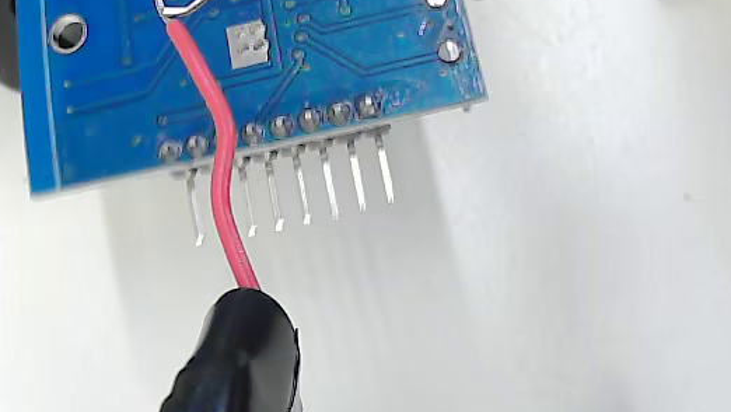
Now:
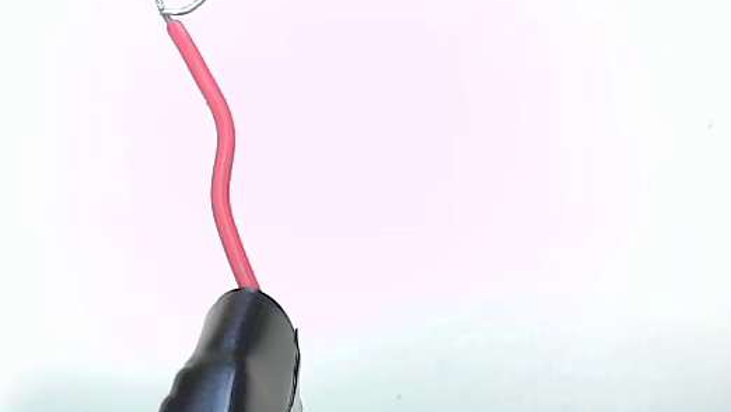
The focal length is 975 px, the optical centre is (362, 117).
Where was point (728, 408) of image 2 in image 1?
out of view
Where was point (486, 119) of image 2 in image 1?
out of view
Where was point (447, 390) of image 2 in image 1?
out of view
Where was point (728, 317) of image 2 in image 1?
out of view
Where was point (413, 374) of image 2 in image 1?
out of view
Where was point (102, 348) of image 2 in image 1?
out of view
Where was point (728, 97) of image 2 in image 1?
out of view
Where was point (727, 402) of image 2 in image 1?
out of view
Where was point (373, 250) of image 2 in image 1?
out of view
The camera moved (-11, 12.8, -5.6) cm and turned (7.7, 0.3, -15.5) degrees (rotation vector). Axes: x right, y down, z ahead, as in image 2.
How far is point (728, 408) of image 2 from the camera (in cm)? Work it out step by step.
In image 1: out of view, so can't triangulate
Estimated depth ≈ 22.2 cm
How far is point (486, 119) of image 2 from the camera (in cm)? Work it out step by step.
In image 1: out of view, so can't triangulate
Estimated depth ≈ 26.2 cm
